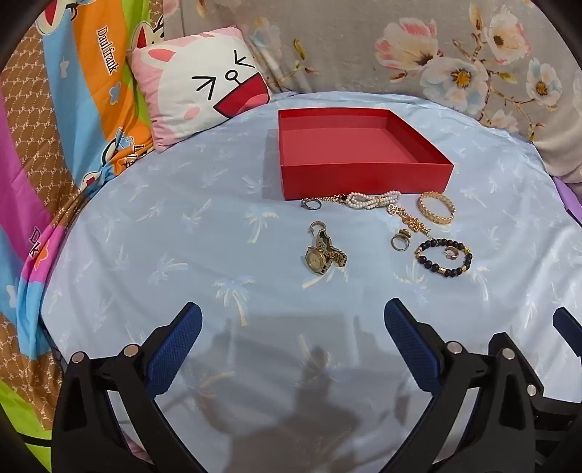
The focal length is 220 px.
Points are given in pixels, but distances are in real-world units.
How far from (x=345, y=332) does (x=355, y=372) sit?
0.115 ft

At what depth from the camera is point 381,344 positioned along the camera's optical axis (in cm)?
15.6

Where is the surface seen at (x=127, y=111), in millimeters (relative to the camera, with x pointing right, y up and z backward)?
(-424, 324, -398)

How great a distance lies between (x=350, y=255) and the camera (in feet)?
0.72

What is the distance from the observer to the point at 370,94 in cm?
51.8

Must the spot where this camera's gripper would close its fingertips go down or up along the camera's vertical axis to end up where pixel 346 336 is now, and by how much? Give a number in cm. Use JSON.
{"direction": "down", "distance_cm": 4.7}

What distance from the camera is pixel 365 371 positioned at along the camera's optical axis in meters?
0.14

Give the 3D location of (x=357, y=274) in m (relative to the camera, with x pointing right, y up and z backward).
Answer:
(0.063, -0.036, -0.204)

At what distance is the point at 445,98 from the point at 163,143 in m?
0.79

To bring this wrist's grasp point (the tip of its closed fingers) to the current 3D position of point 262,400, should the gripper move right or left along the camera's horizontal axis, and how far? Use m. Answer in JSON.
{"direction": "left", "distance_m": 0.022}

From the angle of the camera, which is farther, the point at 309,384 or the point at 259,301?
the point at 259,301

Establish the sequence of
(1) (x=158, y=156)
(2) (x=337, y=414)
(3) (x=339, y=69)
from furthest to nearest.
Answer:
(3) (x=339, y=69) > (1) (x=158, y=156) > (2) (x=337, y=414)

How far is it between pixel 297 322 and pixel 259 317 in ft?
0.10

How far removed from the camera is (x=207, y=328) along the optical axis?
0.17 meters

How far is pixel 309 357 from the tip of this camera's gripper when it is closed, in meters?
0.07

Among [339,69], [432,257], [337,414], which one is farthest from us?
[339,69]

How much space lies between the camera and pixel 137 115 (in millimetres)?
438

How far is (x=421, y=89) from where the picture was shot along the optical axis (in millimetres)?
469

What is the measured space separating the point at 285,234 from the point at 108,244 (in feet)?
0.87

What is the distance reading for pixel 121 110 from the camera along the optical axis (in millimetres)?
384

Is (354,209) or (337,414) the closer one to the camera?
(337,414)

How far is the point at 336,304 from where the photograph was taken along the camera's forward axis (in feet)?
0.61

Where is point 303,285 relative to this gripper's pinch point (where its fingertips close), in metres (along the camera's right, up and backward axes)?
(0.012, -0.010, -0.071)

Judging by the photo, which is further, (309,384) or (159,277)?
(159,277)

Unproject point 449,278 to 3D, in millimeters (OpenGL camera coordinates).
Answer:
(163, -43, -187)

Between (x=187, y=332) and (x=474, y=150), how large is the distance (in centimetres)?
60.1

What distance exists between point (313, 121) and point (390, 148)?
16.9cm
